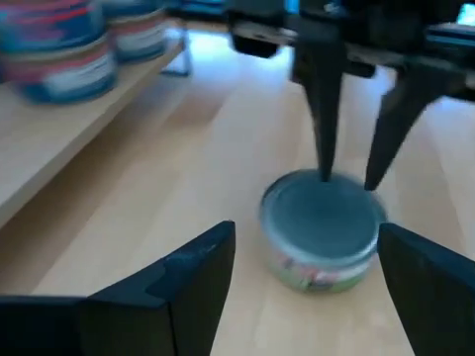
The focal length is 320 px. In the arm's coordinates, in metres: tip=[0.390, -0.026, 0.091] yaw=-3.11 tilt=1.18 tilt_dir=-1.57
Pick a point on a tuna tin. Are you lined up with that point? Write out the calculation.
Tuna tin: pixel (68, 75)
Where the gripper would land, going straight down: (285, 346)
Gap right in the picture: about -0.163 m
Gap up in the picture: about 0.157 m
Picture right, in the arm's axes = (cos(yaw), sin(yaw)) = (cos(-3.11), sin(-3.11)) = (-1.000, -0.032)
Picture up, in the arm's axes = (-sin(yaw), cos(yaw)) = (0.032, -1.000)
Move = gap right * picture right + gap up * picture up = -0.163 * (-1.000, -0.032) + 0.157 * (0.032, -1.000) = (0.168, -0.152) m
Target = tip + move = (0.390, -0.026) + (0.168, -0.152) = (0.558, -0.178) m
Length of the move = sqrt(0.168^2 + (-0.152)^2) = 0.227 m
Lined up (within 0.02 m)? 0.227 >= 0.02, so no
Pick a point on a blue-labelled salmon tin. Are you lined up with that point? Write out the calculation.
Blue-labelled salmon tin: pixel (33, 25)
Where the gripper would land, going straight down: (285, 346)
Gap right in the picture: about -0.172 m
Gap up in the picture: about 0.156 m
Picture right, in the arm's axes = (cos(yaw), sin(yaw)) = (cos(-3.11), sin(-3.11)) = (-1.000, -0.032)
Picture up, in the arm's axes = (-sin(yaw), cos(yaw)) = (0.032, -1.000)
Move = gap right * picture right + gap up * picture up = -0.172 * (-1.000, -0.032) + 0.156 * (0.032, -1.000) = (0.177, -0.150) m
Target = tip + move = (0.390, -0.026) + (0.177, -0.150) = (0.567, -0.176) m
Length of the move = sqrt(0.177^2 + (-0.150)^2) = 0.232 m
Lined up (within 0.02 m)? 0.232 >= 0.02, so no
